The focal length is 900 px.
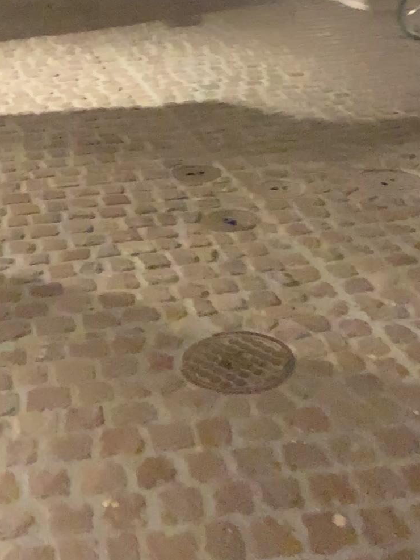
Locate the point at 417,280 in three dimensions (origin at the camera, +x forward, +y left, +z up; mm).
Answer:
(2722, -629, -2)

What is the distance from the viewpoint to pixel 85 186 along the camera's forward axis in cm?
337

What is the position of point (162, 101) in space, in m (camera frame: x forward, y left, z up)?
(4.33, 0.23, 0.86)

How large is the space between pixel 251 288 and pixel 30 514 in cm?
105

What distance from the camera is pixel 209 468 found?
1.97 metres

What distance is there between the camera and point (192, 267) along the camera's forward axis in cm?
279

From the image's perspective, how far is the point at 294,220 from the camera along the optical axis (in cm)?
311

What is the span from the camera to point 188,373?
7.49 ft

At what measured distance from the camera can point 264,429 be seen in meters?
2.09

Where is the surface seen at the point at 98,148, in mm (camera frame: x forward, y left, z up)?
(3750, 464, 546)

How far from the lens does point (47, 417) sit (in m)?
2.12

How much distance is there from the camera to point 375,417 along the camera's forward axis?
2135mm

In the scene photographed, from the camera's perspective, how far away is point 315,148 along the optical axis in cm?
378
